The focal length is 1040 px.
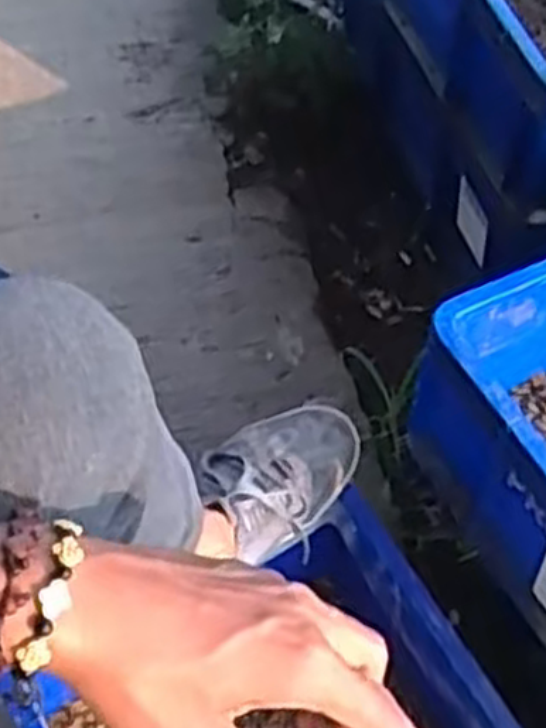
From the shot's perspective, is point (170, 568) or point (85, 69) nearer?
point (170, 568)

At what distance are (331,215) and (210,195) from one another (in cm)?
17.0

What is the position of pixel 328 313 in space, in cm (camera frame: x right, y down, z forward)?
(7.1, -6.4, 130.1)

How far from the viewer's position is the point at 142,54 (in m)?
1.602

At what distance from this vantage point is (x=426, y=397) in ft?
2.971

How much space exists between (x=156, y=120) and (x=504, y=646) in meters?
0.878

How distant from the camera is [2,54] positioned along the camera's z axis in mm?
1529

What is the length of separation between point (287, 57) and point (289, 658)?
133.9cm

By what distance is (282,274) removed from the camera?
52.95 inches

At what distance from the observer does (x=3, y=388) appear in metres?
0.400

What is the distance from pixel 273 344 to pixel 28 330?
2.834ft

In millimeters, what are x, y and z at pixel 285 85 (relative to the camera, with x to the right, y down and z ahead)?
(19, -419, 1551)

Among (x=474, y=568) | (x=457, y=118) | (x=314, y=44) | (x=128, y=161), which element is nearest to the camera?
(x=474, y=568)

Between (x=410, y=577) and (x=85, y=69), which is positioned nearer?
(x=410, y=577)

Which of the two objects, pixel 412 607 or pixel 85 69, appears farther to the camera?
pixel 85 69

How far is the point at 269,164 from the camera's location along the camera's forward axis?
4.823ft

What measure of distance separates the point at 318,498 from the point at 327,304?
0.472 metres

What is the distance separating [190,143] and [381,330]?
1.321ft

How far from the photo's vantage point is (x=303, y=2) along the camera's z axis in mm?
1667

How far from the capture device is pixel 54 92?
4.990ft

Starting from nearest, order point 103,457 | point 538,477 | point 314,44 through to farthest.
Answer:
point 103,457 → point 538,477 → point 314,44

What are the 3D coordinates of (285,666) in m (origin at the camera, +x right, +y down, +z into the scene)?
(0.005, 0.108, 0.372)

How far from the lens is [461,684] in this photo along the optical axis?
822 millimetres
